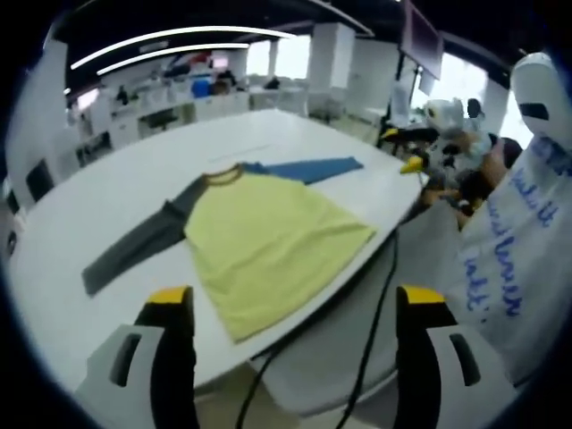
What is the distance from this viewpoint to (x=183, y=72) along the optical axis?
3596mm

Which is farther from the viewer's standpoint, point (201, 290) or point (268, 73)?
point (268, 73)

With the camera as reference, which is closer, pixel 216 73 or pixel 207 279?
pixel 207 279

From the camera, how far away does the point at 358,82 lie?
389.8cm

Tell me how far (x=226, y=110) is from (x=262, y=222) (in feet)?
7.87

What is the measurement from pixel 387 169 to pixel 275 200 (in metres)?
0.50

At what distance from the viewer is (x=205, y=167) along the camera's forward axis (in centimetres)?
57.3

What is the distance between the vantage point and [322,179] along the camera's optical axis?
57.6 cm

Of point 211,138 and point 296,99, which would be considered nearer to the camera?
point 211,138

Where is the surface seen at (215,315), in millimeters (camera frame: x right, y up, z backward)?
(-122, -165, -247)

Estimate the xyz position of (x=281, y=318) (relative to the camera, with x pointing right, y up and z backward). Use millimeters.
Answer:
(-19, -167, -258)

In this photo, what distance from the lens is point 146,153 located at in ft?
2.13

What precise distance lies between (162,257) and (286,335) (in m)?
0.28

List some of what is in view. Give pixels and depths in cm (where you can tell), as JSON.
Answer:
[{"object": "black cable", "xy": [377, 311]}, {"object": "white table", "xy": [107, 197]}, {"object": "blue sleeve", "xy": [308, 168], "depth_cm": 61.6}, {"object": "grey chair", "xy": [357, 349], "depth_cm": 22.2}, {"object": "grey sleeve", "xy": [134, 250], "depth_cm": 29.6}]

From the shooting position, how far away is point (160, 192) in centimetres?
45.5

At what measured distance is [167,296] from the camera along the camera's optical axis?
0.07 m

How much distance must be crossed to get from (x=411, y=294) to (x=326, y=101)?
3769mm

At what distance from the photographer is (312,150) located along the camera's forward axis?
2.432ft
